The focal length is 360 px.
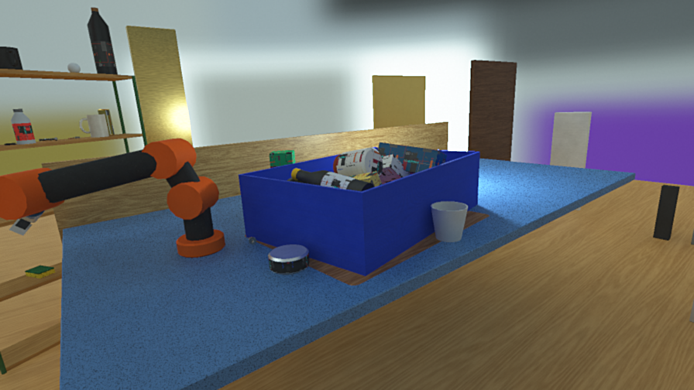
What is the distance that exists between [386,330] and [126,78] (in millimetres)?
1782

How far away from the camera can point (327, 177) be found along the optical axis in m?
0.840

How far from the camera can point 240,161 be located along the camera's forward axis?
4.636 ft

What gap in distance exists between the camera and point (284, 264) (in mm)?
716

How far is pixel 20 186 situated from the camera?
0.647 meters

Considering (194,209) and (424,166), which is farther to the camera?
(424,166)

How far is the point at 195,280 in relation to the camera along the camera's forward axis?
722 millimetres

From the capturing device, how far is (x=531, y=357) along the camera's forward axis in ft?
4.596

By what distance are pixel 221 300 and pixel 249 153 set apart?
882 mm

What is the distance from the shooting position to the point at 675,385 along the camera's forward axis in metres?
1.232

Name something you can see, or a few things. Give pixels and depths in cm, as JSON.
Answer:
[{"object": "can", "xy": [289, 259], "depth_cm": 71.7}, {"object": "box", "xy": [413, 156], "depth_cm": 102.8}, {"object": "jar", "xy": [358, 162], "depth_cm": 91.3}, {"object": "cup", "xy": [448, 220], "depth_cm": 83.0}]

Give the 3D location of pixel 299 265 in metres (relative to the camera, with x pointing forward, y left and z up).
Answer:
(0.726, 0.097, -0.143)

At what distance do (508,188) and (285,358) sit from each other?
1109 millimetres

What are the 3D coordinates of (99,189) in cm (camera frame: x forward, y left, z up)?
(75.3, 52.2, 1.1)

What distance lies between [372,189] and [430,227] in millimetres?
282

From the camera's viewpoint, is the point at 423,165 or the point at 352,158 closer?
the point at 352,158

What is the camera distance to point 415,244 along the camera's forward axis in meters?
0.850

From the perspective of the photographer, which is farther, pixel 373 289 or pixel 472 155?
pixel 472 155
